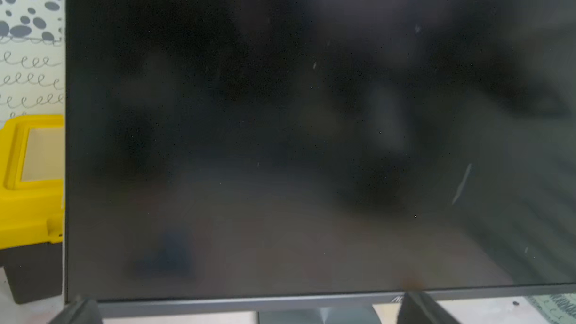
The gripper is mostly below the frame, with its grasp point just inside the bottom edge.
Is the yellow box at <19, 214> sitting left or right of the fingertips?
left
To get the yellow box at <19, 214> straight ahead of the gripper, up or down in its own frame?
down
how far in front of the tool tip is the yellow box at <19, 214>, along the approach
roughly 18.6 centimeters
